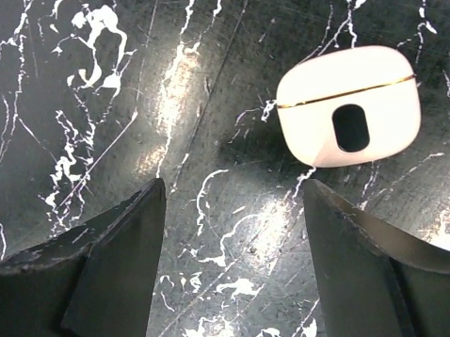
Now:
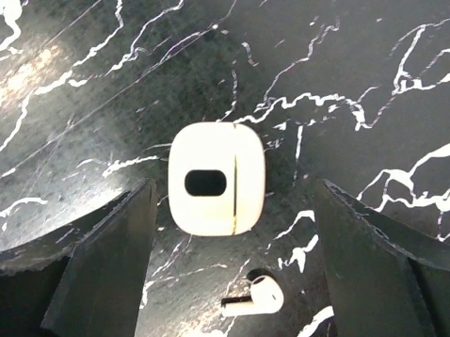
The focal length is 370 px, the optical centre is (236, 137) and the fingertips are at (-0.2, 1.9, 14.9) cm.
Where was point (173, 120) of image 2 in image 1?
[300, 28]
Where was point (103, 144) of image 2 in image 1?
[246, 92]
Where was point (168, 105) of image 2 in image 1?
[287, 16]
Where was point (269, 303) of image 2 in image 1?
out of view
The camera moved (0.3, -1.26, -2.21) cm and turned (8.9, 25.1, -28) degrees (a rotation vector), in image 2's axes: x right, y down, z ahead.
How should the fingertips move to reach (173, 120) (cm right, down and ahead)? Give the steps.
Match in image 1: (300, 28)
Lens distortion: small
Corrected for the turn = (300, 28) rotated by (-8.9, -25.1, 28) degrees = (171, 89)
Disparity in y = 89 − 120 = -31 px
Pixels from centre = 89 − 137 = -48 px
Depth = (focal length × move down − pixels from centre × move ahead) ÷ disparity = (370 × (-1.26) − (-48) × (-2.21)) ÷ (-31) = (-466.2 − 106.08) ÷ (-31) = -572.28 ÷ (-31) = 18.5 cm
Right of the camera = (x − centre x) × depth ÷ focal length = (173 − 236) × 18.5 ÷ 370 = -3.1 cm
Down from the camera = (y − centre y) × depth ÷ focal length = (120 − 137) × 18.5 ÷ 370 = -0.8 cm
Offset = (right, down, depth) − fingertips = (-3.1, -0.8, 18.5) − (-0.2, 1.9, 14.9) = (-2.9, -2.7, 3.6) cm
Between the fingers? no
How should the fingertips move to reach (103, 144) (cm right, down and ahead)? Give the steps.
Match in image 1: (246, 92)
Lens distortion: small
Corrected for the turn = (246, 92) rotated by (-8.9, -25.1, 28) degrees = (90, 116)
Disparity in y = 116 − 144 = -28 px
Pixels from centre = 116 − 137 = -21 px
Depth = (focal length × move down − pixels from centre × move ahead) ÷ disparity = (370 × (-1.26) − (-21) × (-2.21)) ÷ (-28) = (-466.2 − 46.41) ÷ (-28) = -512.61 ÷ (-28) = 18.3 cm
Right of the camera = (x − centre x) × depth ÷ focal length = (103 − 236) × 18.3 ÷ 370 = -6.6 cm
Down from the camera = (y − centre y) × depth ÷ focal length = (144 − 137) × 18.3 ÷ 370 = 0.3 cm
Offset = (right, down, depth) − fingertips = (-6.6, 0.3, 18.3) − (-0.2, 1.9, 14.9) = (-6.4, -1.6, 3.4) cm
Between the fingers? no
